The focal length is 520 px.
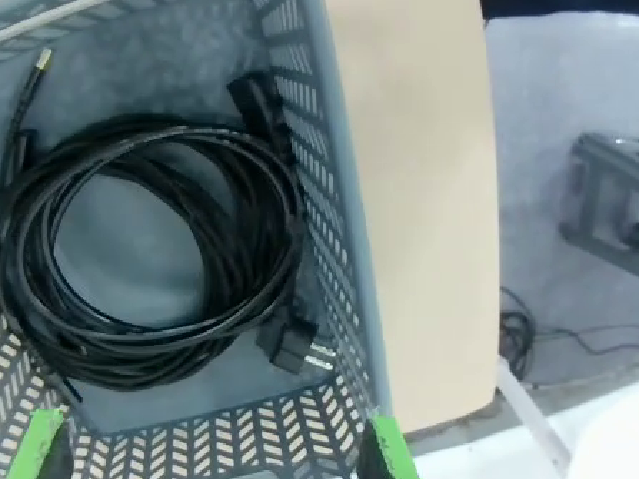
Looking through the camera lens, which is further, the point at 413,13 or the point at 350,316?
the point at 413,13

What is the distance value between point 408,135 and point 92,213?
0.668 ft

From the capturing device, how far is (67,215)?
29.9 cm

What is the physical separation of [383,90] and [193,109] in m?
0.115

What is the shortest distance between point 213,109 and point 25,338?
0.185 metres

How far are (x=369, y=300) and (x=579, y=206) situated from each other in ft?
4.487

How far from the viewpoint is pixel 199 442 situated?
344 millimetres

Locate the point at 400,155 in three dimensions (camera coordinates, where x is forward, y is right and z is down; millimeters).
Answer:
(328, 52, -54)

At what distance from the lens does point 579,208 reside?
1.372 meters

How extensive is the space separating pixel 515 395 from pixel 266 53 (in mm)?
824

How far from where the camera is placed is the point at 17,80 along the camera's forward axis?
260mm

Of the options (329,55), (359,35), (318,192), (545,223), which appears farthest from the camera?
(545,223)

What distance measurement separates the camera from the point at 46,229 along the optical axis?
0.275 meters

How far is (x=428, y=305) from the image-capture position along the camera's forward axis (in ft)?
1.228

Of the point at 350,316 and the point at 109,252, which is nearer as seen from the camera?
the point at 350,316

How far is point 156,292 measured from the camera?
328mm

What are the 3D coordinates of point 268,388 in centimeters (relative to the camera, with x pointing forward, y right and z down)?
(37.0, -3.7, 10.9)

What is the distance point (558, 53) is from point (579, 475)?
1.068 metres

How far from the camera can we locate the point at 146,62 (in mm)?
274

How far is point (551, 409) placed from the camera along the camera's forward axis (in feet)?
5.236

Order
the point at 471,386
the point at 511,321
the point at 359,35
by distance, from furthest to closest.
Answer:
the point at 511,321, the point at 471,386, the point at 359,35

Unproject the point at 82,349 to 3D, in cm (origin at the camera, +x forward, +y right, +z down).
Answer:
(31.6, -15.8, 7.2)

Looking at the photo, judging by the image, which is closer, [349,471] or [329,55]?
[329,55]
